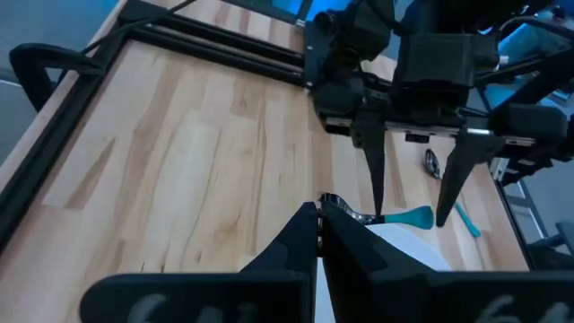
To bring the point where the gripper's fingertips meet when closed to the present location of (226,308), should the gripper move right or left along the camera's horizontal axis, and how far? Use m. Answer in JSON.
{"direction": "left", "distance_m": 0.018}

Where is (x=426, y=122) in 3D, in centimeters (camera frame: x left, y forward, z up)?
(-11.6, 24.5, 3.6)

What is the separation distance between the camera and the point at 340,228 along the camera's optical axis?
8.2 cm

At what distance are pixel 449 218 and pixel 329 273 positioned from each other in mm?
489

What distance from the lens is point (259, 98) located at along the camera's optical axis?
1.619ft

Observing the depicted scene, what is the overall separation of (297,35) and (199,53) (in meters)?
0.226

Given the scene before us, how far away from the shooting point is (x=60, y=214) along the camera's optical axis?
0.307 m

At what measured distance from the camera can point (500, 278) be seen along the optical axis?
3.5 cm

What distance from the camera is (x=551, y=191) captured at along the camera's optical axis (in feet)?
6.745

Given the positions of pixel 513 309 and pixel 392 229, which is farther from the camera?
pixel 392 229

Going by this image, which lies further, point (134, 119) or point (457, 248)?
point (457, 248)

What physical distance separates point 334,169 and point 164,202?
25.5 cm

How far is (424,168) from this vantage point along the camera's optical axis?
0.545 meters

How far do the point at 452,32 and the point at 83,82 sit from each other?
435 mm

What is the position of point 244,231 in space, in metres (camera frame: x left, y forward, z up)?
(0.057, 0.366, -0.084)

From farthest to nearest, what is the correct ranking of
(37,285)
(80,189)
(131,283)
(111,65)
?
(111,65) > (80,189) > (37,285) > (131,283)

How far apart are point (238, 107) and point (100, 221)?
0.820 feet

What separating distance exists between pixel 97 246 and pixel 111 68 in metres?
0.264

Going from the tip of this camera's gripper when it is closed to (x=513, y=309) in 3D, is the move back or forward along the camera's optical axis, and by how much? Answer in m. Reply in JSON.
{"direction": "back", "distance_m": 0.073}

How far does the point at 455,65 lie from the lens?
20.4cm

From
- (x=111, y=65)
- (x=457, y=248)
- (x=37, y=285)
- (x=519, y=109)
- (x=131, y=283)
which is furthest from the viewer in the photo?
(x=457, y=248)

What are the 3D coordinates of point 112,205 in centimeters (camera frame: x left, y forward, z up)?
(20.3, 32.9, -4.6)

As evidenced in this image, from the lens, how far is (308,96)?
0.536 metres

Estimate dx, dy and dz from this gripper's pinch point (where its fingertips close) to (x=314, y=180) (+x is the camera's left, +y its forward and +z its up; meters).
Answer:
(-0.027, 0.334, -0.004)

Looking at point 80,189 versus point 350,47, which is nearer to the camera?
point 80,189

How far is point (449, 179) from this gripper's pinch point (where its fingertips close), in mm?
171

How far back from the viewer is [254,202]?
0.391 meters
